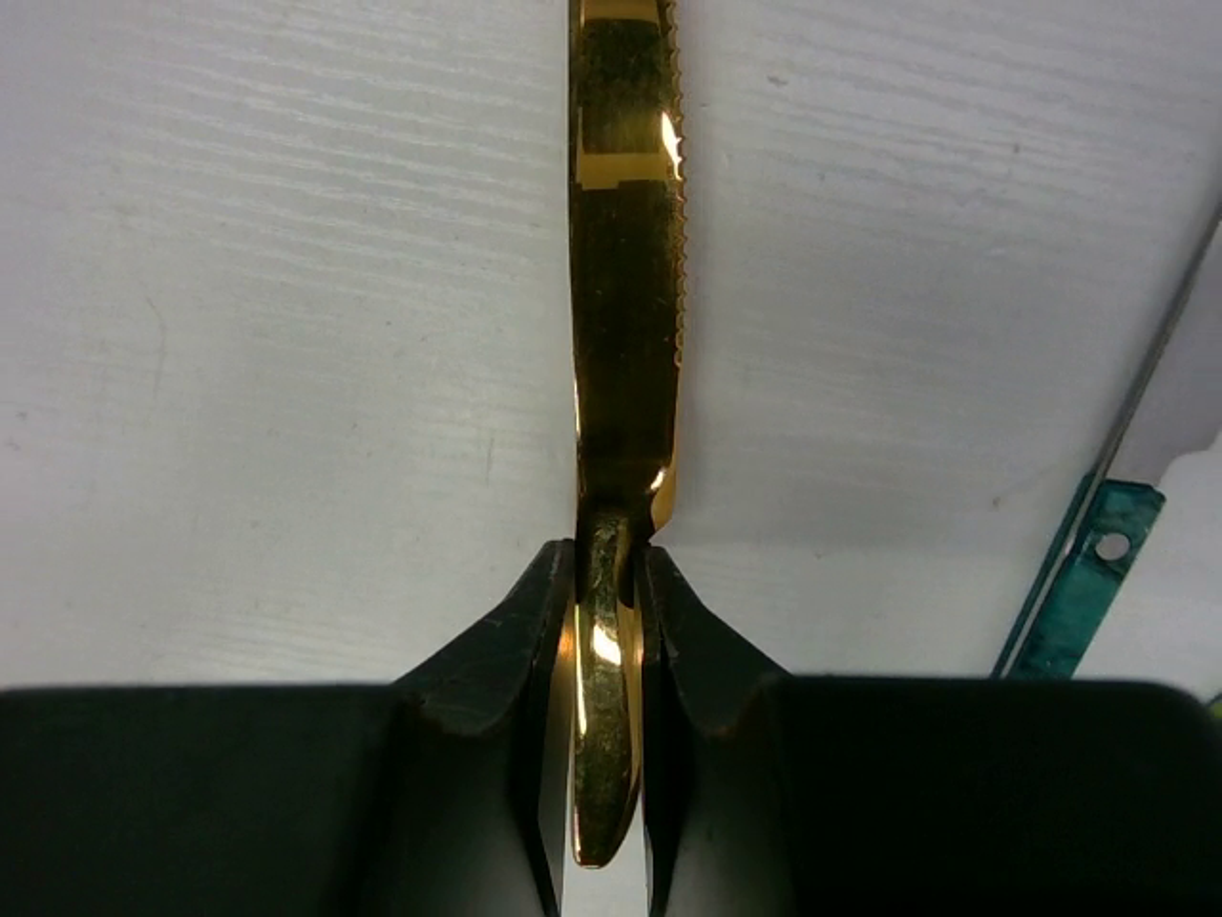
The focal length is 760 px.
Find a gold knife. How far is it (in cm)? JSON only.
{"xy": [625, 125], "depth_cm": 11.5}
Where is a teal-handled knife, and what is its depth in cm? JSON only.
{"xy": [1169, 419], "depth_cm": 13.8}
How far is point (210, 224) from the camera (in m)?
0.135
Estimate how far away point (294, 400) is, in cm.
15.0
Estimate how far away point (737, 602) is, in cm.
16.5
